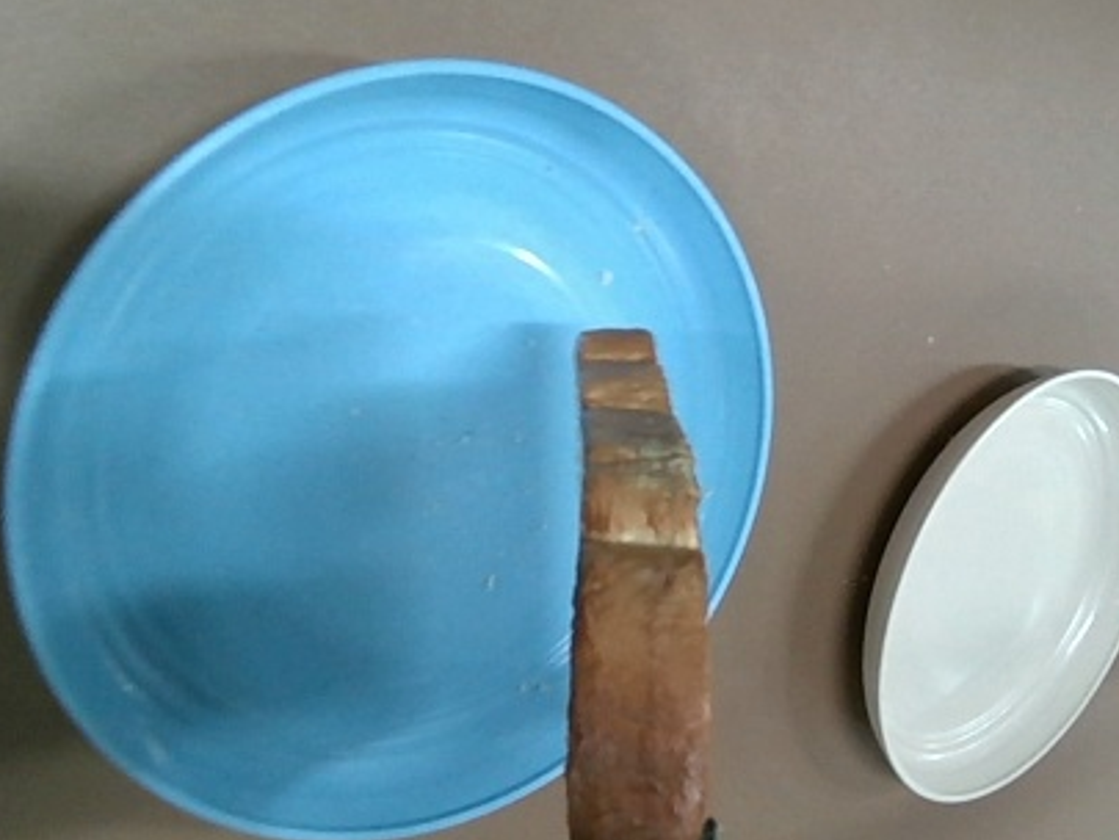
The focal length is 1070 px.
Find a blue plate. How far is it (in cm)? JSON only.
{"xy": [294, 498], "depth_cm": 25.3}
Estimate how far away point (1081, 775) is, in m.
0.62
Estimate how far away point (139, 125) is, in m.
0.22
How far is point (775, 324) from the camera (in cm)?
35.5
